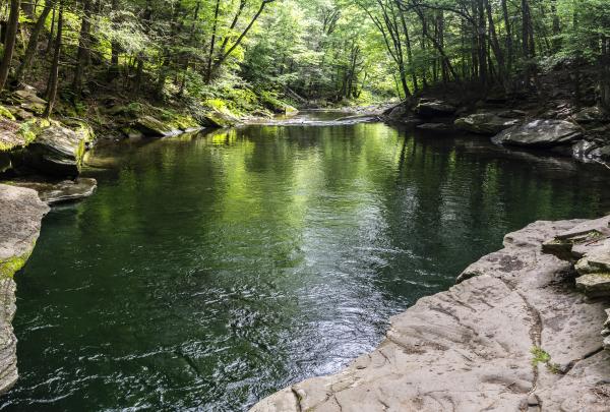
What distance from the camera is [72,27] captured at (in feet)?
69.4

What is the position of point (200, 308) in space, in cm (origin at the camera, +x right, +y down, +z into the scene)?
(-159, 156, 744)

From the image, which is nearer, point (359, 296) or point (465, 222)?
point (359, 296)

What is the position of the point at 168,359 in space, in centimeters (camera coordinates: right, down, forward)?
(-172, 193, 614)

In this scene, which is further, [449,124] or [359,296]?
[449,124]

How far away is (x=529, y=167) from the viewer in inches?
769

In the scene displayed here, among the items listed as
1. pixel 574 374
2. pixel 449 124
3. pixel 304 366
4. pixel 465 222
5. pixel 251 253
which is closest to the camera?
pixel 574 374

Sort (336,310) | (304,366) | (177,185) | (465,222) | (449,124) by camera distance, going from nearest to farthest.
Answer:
1. (304,366)
2. (336,310)
3. (465,222)
4. (177,185)
5. (449,124)

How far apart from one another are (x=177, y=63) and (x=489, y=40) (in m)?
19.3

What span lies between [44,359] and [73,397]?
96 centimetres

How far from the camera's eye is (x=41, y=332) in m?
6.68

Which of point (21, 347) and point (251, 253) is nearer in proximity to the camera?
point (21, 347)

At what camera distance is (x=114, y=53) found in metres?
24.1

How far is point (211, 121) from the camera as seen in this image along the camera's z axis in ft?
115

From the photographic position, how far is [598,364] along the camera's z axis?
421cm

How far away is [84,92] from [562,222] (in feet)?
80.1

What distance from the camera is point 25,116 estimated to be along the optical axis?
56.3 ft

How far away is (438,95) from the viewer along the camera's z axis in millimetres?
38250

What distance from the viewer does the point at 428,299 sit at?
667cm

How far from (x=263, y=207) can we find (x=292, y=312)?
6.12 m

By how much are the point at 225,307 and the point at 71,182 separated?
8.98 m

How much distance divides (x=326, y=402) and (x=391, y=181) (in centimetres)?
1305

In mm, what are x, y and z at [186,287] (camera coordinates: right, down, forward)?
(-1982, 1361, 8172)
